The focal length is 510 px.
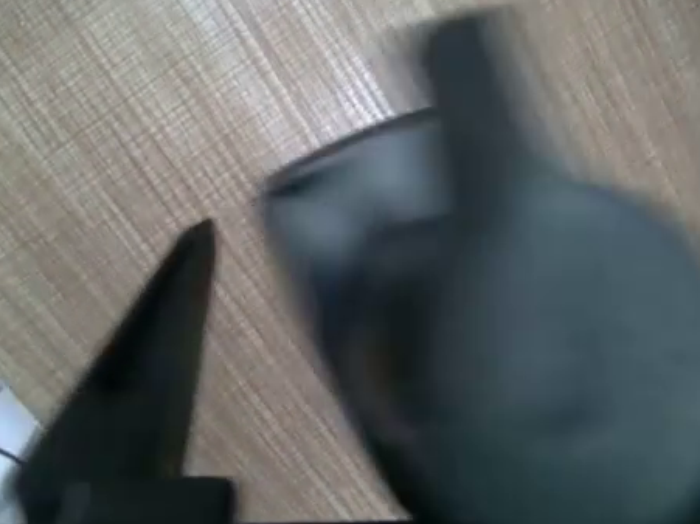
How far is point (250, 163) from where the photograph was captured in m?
0.141

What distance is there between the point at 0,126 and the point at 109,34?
1.49 inches

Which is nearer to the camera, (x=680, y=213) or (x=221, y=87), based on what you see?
(x=221, y=87)

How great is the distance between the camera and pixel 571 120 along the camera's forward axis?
15.8 centimetres

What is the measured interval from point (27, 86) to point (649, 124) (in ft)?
0.596

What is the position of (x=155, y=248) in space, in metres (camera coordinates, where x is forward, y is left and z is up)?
(0.140, 0.056, 0.004)

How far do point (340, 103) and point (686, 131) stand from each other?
111 mm

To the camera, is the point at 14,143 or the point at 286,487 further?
the point at 286,487

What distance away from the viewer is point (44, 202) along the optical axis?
0.432 ft

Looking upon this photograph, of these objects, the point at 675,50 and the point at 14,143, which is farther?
the point at 675,50

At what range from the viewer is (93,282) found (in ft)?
0.451

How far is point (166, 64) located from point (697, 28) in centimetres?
15.9

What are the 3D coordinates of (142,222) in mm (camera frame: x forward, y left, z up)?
(138, 59, 11)

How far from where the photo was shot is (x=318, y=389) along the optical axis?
0.157 metres

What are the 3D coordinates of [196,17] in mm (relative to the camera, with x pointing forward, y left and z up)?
(132, 41, 66)

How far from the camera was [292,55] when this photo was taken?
139 mm

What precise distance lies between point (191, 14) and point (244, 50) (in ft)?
0.054

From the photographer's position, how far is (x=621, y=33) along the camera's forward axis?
15.7 cm

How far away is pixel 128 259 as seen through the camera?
0.139 meters

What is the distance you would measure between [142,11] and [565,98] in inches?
4.87

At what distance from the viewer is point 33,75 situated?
0.414 ft
